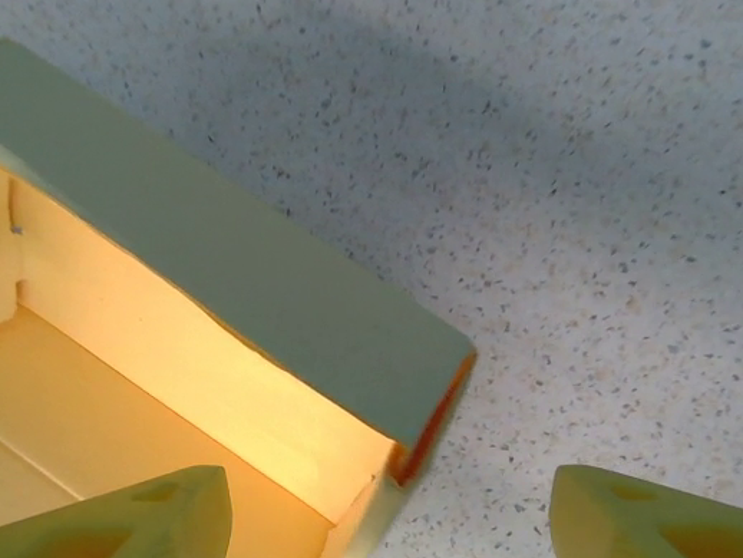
How far would my fingertips travel in a straight line to get to the box at (141, 324), in metres? Leave out the unit. Answer: 0.120
